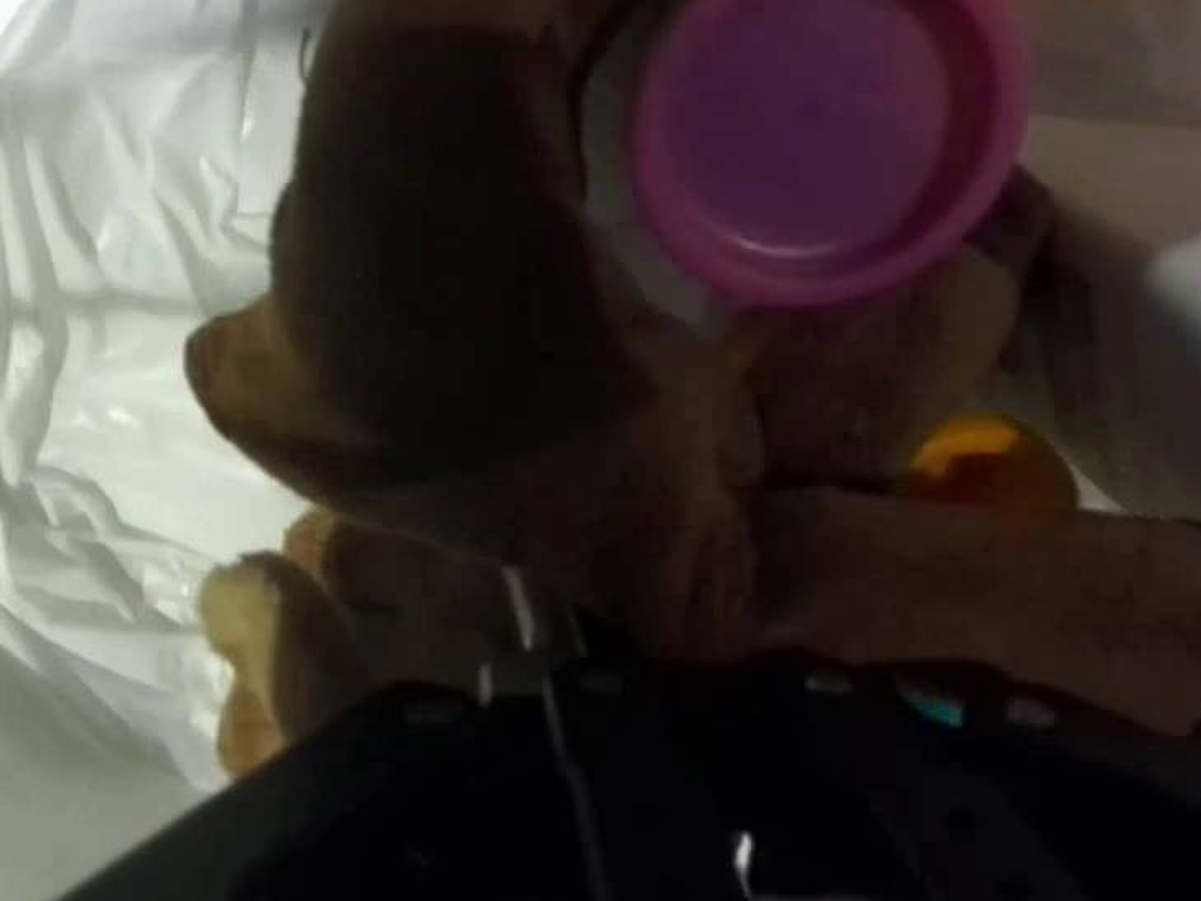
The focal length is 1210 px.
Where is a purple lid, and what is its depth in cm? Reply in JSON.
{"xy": [832, 116], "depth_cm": 16.3}
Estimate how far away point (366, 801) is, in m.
0.11
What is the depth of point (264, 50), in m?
0.19
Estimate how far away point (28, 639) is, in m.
0.23
